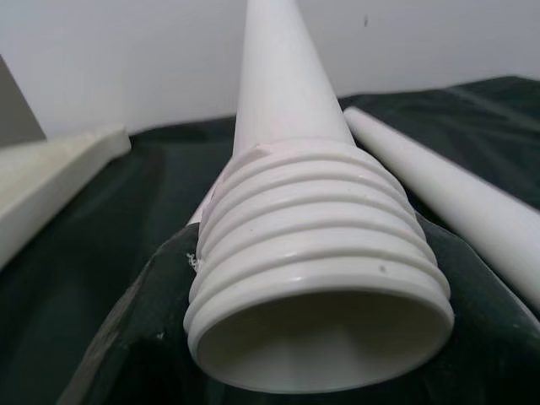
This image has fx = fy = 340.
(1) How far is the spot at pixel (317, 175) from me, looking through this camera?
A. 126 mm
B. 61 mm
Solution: B
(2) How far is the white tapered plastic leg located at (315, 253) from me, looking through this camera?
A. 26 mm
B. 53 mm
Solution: B
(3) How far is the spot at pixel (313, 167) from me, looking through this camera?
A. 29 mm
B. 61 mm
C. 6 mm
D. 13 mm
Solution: B
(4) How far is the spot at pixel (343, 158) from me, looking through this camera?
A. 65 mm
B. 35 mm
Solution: A
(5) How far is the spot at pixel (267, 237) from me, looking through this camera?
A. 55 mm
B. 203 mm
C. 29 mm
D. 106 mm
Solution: A
